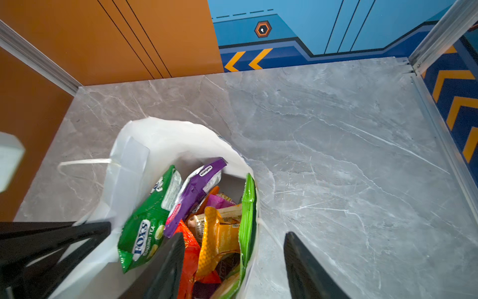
The gripper lines up with the orange packet near (221, 232) by moving to the left.
the on-screen vertical direction for getting the orange packet near (221, 232) to the purple packet near (205, 178) is up
The gripper backs away from the purple packet near (205, 178) by moving to the right.
